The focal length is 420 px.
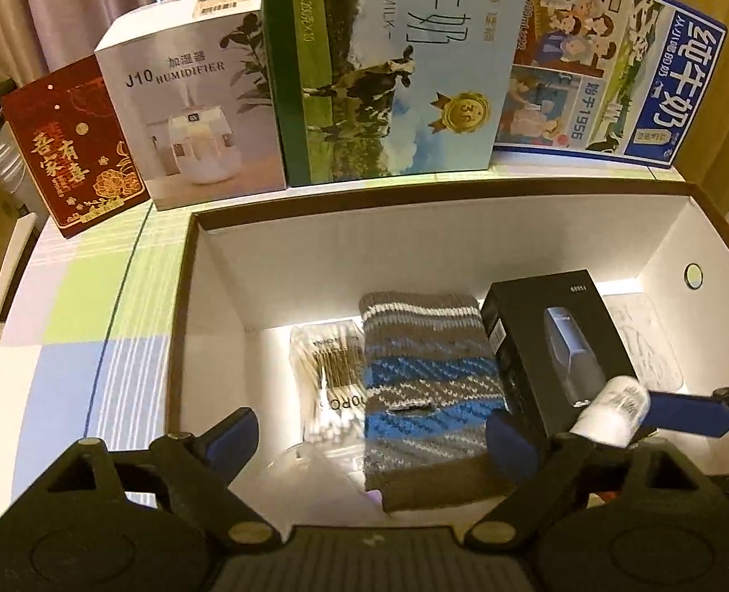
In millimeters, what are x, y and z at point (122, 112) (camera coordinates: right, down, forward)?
(-200, -153, 275)

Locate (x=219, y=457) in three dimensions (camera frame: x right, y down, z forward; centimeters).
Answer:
(-4.2, 4.6, 10.8)

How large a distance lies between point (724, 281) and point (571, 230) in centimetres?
12.9

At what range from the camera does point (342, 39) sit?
0.267 metres

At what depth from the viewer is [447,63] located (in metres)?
0.297

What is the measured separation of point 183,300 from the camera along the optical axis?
17.5 centimetres

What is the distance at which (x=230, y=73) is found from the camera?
0.899 ft

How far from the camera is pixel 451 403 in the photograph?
0.234 metres

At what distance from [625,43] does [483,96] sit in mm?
180

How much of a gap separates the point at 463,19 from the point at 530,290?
0.214 meters

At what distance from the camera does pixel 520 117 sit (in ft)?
1.269

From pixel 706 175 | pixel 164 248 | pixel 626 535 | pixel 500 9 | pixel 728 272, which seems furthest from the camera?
pixel 706 175

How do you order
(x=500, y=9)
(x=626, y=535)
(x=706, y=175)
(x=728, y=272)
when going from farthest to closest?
1. (x=706, y=175)
2. (x=500, y=9)
3. (x=728, y=272)
4. (x=626, y=535)

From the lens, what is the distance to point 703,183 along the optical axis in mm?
611

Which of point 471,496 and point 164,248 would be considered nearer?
point 471,496

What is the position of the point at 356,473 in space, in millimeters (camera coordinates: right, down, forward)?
(-5, 105, 230)

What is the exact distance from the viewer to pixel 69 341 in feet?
0.933

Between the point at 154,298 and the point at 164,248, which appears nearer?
the point at 154,298

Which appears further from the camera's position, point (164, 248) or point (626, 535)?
point (164, 248)

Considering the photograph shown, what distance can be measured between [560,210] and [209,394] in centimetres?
22.5

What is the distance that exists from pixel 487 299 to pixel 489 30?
0.711 ft

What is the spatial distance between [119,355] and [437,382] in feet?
0.780

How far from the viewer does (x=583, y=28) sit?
296mm
